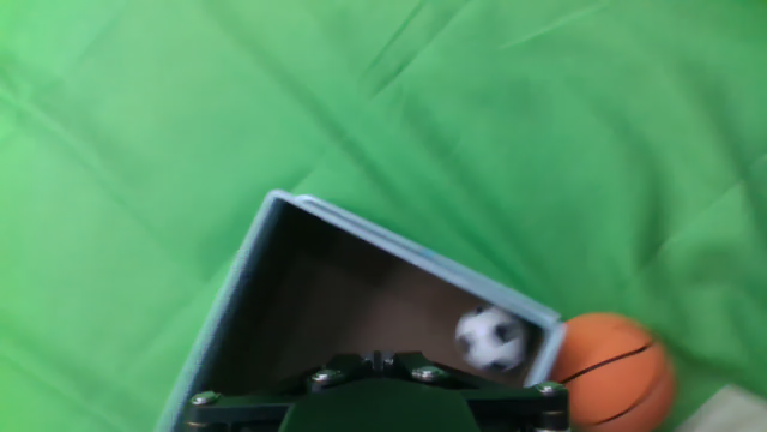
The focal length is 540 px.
Input: Depth reading at the orange basketball, in inches? Roughly is fine. Write numbers in words.
Output: nine inches
Input: Not the pixel distance, the real one: how far is the box at (337, 288) from the black-and-white ball at (491, 336), in inches? Roughly is fine. Write numbers in words.
Output: four inches
